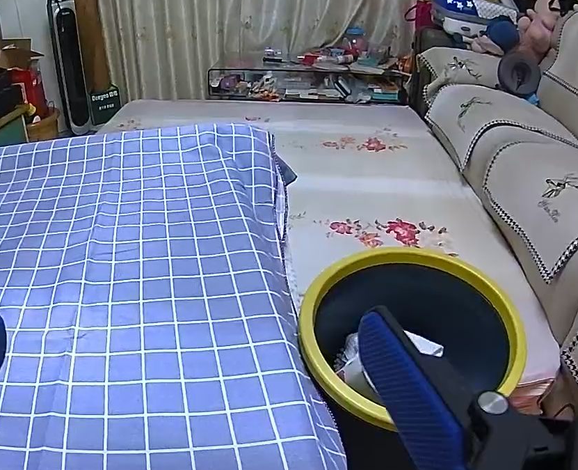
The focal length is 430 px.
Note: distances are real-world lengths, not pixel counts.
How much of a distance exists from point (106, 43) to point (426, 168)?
2.31 meters

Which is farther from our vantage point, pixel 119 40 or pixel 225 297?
pixel 119 40

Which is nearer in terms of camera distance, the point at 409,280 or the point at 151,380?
the point at 151,380

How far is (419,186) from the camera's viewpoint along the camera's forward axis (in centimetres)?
163.5

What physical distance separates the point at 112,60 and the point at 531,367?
9.881 ft

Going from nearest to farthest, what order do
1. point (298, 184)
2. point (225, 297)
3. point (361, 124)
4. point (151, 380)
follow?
point (151, 380)
point (225, 297)
point (298, 184)
point (361, 124)

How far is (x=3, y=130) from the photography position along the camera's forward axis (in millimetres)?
1778

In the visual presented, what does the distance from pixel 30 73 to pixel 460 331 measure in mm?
2500

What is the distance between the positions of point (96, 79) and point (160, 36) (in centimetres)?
54.3

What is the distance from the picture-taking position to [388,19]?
2.59 meters

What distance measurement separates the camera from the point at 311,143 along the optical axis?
1957mm

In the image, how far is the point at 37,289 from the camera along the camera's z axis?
1.059ft

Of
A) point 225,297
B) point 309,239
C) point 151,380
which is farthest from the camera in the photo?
point 309,239

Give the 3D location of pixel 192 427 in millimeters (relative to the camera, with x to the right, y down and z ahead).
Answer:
(-52, 118, 237)

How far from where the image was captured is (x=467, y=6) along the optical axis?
6.383 feet

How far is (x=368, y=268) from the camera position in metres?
0.47

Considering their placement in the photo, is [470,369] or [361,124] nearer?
[470,369]

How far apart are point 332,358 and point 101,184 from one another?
13.68 inches

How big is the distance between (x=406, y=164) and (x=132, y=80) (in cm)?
205.9

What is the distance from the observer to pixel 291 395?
0.876 ft

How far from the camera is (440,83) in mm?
1962

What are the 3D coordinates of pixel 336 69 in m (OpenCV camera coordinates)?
(0.328, -0.993, 2.485)

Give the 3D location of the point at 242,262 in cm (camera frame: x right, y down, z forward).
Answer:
(-4.1, 2.4, 38.1)
